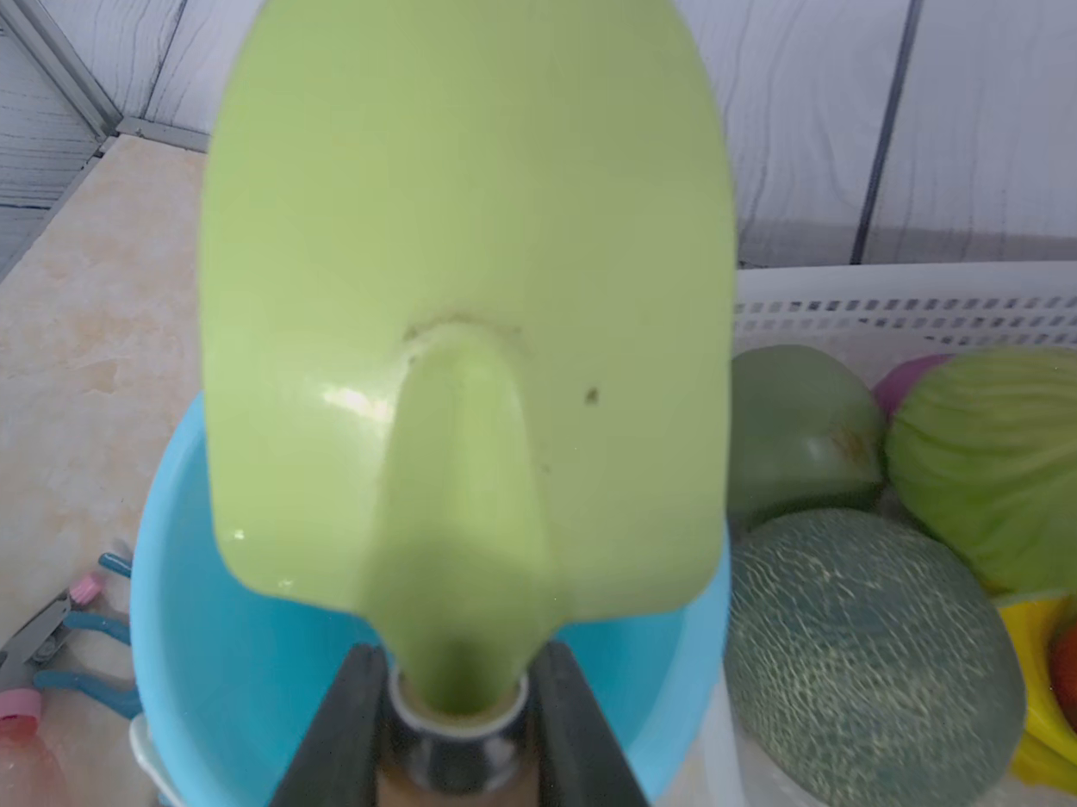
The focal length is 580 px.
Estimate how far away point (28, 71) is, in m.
0.55
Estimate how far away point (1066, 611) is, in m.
0.29
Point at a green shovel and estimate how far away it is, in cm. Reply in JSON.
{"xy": [468, 178], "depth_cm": 6.6}
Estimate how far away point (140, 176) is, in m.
0.57
